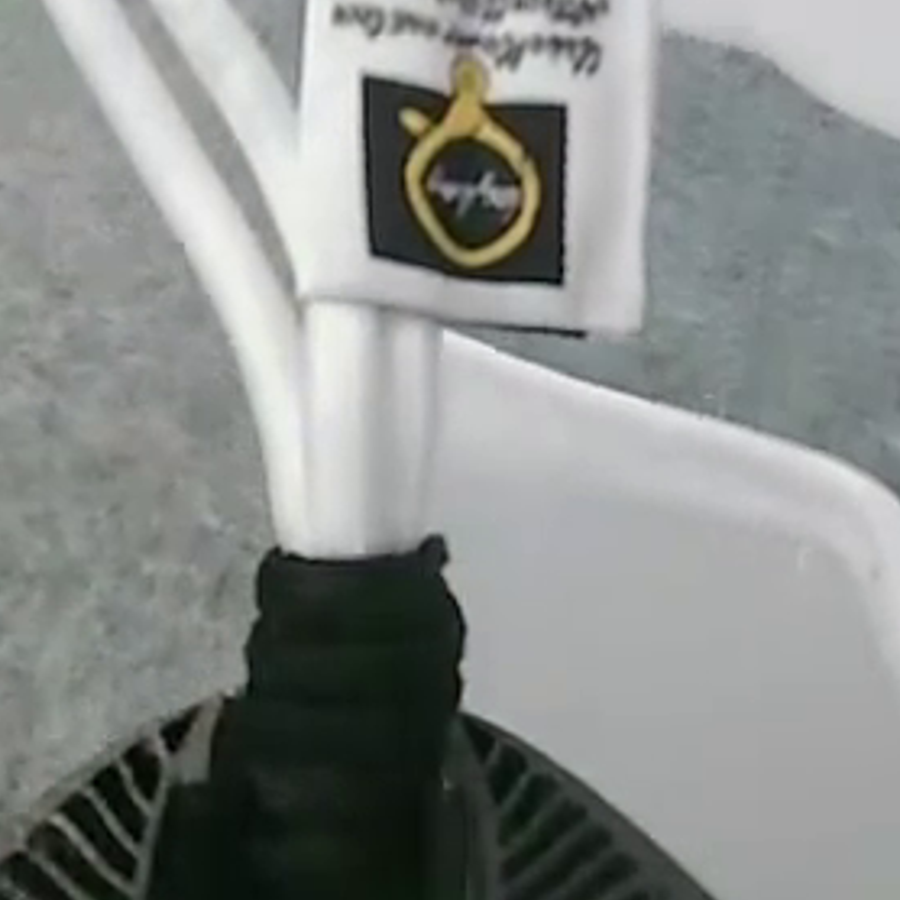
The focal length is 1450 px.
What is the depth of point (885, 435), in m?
0.341
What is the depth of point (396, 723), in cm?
12.0
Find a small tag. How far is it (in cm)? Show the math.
Location: (474, 101)
Endpoints: (302, 123), (648, 141)
Size in pixels = sqrt((648 - 302)**2 + (141 - 123)**2) = 346 px
Real size ~ 2.7 cm
Depth = focal length * real size / size in pixels = 1450 * 2.7 / 346 = 11.3 cm
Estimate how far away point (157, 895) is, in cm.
10.5
